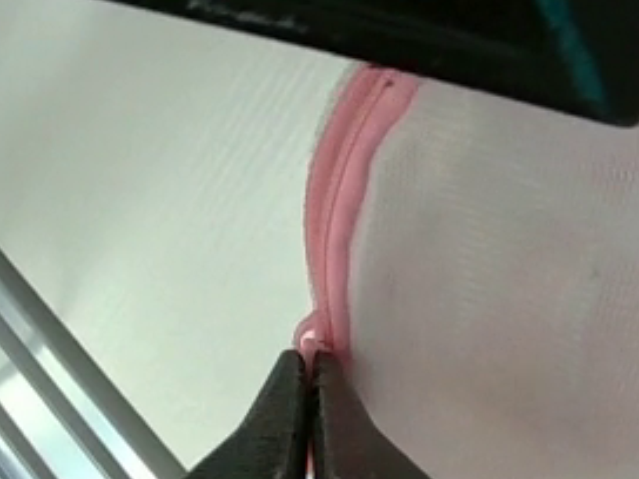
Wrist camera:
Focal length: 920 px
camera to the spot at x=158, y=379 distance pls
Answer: 33.3 centimeters
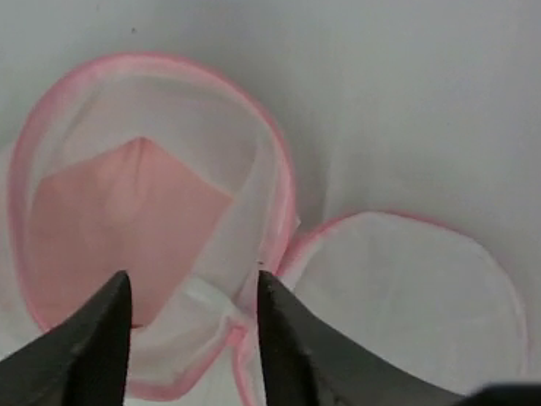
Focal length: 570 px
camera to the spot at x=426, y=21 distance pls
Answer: 35.2 centimeters
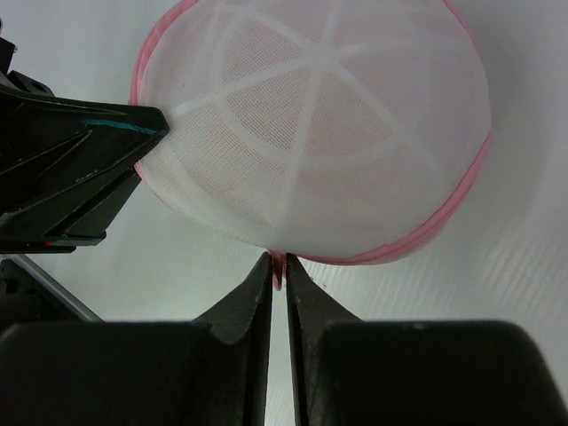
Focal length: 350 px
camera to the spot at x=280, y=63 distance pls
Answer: 13.5 centimeters
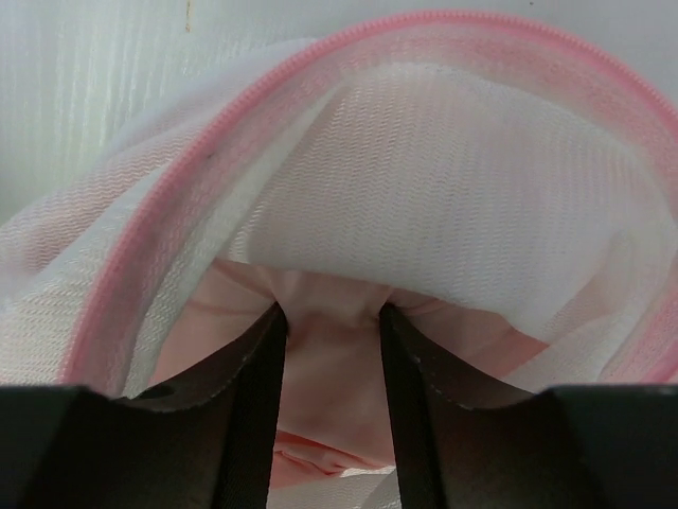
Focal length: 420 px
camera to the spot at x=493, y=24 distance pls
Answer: 12.6 centimeters
